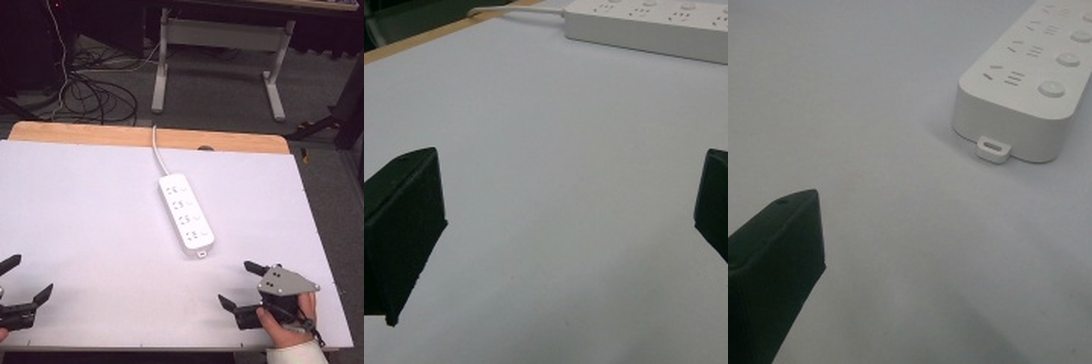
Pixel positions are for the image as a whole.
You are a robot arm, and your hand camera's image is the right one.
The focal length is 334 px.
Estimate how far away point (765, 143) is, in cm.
19.2
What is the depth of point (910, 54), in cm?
27.4
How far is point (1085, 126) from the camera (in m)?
0.221
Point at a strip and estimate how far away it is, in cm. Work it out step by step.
Pixel: (1034, 75)
Opposite edges: (984, 55), (1081, 95)
Size in pixels = sqrt((1081 - 984)^2 + (95 - 55)^2) = 105 px
Physical size ≈ 6.5 cm
Depth = focal length * physical size / size in pixels = 334 * 6.5 / 105 = 20.7 cm
